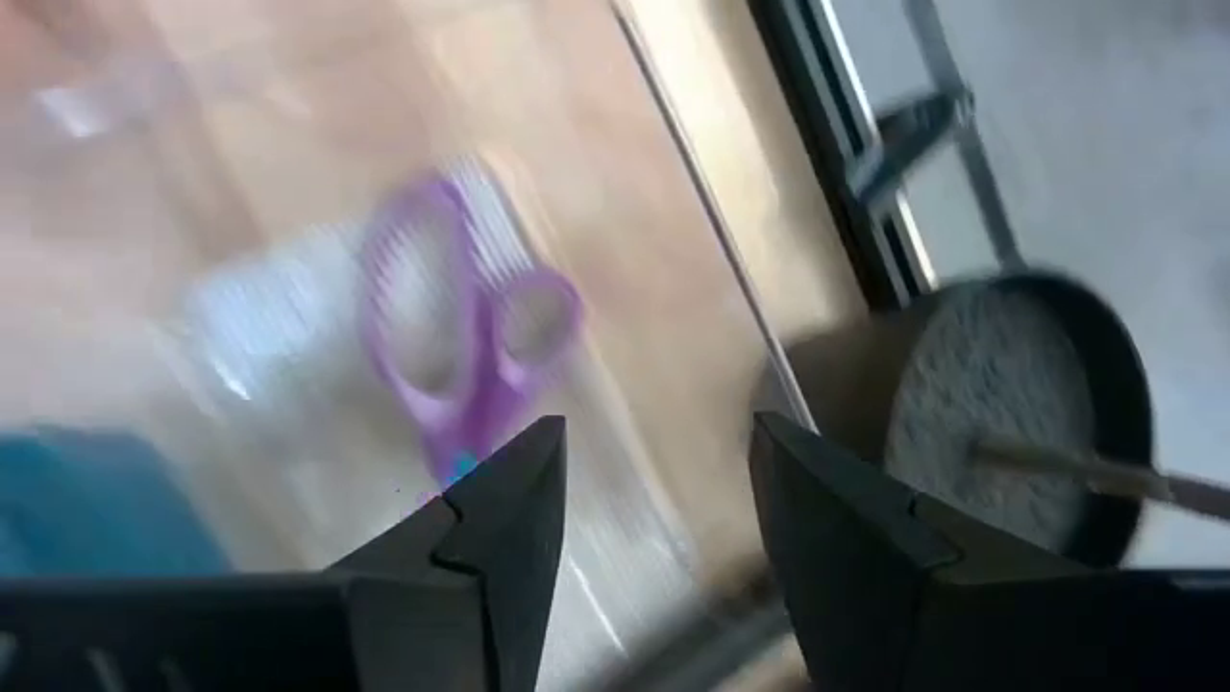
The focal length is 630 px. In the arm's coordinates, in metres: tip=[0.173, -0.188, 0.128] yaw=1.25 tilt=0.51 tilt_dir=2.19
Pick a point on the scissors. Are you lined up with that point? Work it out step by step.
Scissors: pixel (464, 416)
Going straight down, the gripper lands at: (528, 404)
Offset right in the image ≈ -0.025 m
Offset up in the image ≈ -0.004 m
Image right, in the arm's axes = (cos(yaw), sin(yaw)) = (cos(1.25), sin(1.25)) = (0.315, 0.949)
Image up, in the arm's axes = (-sin(yaw), cos(yaw)) = (-0.949, 0.315)
Move = offset right × image right + offset up × image up = -0.025 × (0.315, 0.949) + (-0.004) × (-0.949, 0.315) = (-0.004, -0.025) m
New position = tip + move = (0.173, -0.188) + (-0.004, -0.025) = (0.169, -0.213) m
Length of the move = √((-0.004)² + (-0.025)²) = 0.025 m
Lined up (within 0.02 m)? 0.025 ≥ 0.02, so no
